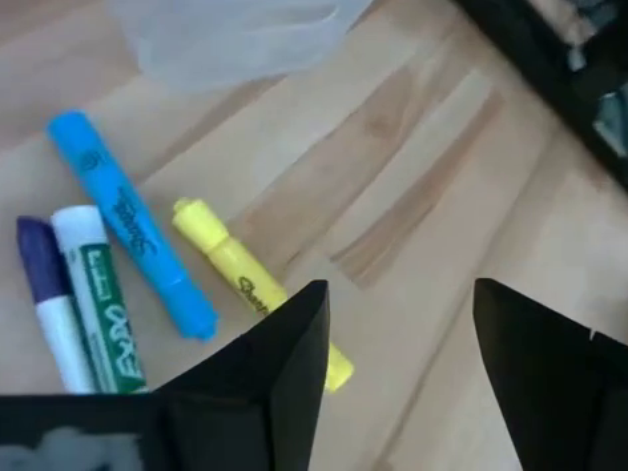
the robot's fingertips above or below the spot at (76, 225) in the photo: Below.
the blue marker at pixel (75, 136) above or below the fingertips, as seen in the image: Above.
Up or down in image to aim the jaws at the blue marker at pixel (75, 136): Up.
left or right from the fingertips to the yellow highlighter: Left.
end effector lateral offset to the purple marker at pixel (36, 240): Left: 5.8 inches.
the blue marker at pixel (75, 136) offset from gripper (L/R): Left: 5.6 inches.
